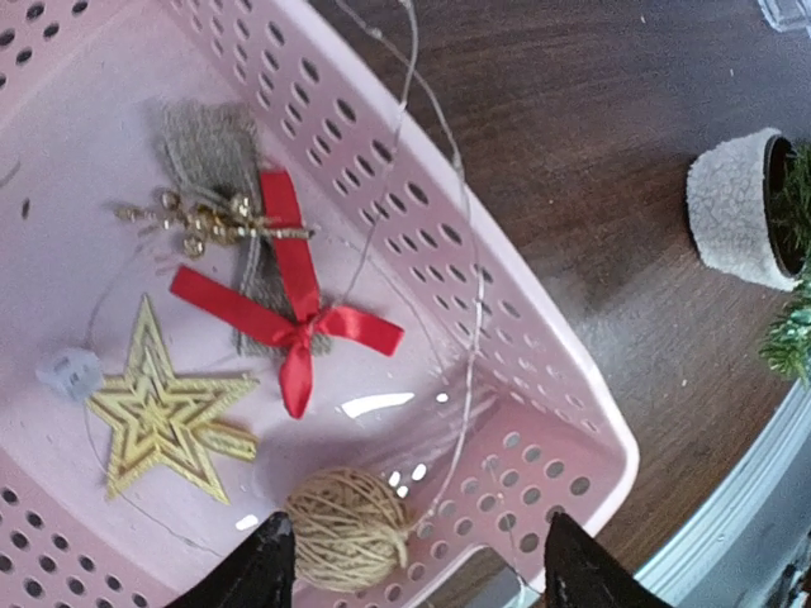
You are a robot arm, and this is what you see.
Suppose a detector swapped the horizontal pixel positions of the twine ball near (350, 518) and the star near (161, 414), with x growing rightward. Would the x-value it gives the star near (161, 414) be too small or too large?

too large

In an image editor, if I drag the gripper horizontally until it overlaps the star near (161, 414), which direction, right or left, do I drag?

left

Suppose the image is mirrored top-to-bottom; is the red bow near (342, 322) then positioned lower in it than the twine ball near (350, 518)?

yes

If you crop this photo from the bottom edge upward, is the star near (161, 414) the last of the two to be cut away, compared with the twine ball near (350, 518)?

yes

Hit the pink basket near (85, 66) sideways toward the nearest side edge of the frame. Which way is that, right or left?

left

